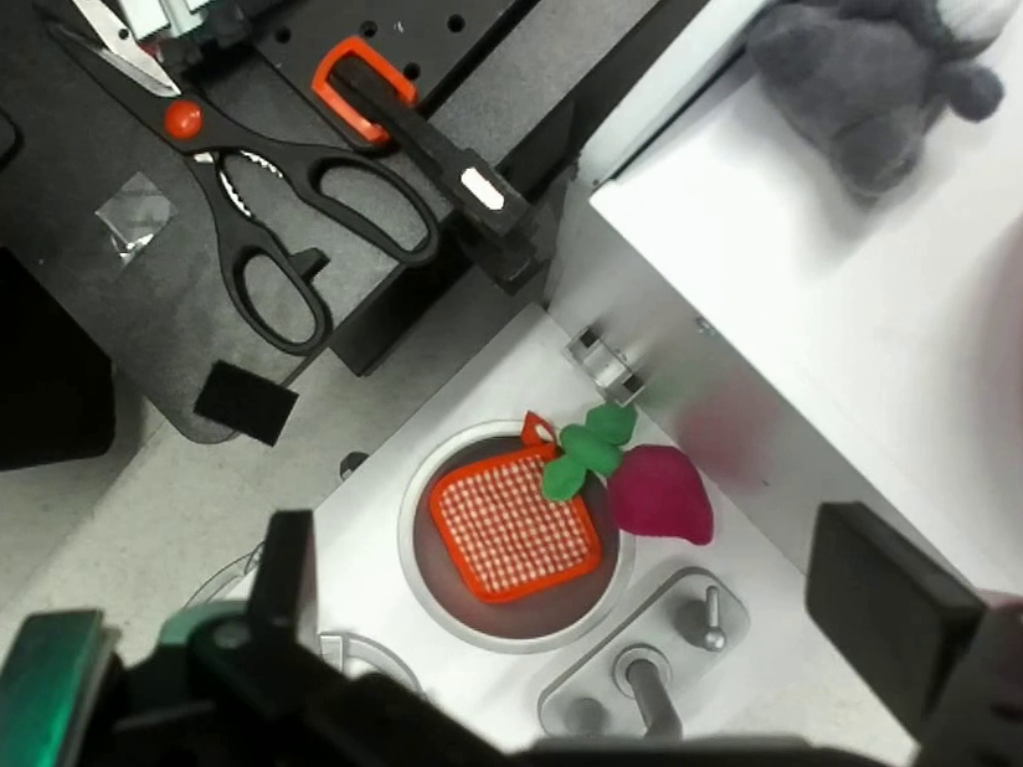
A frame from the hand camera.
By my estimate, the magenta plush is 59.1 centimeters from the camera.
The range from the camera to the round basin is 63.5 centimeters.
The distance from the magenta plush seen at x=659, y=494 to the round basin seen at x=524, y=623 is 13.1 centimeters.
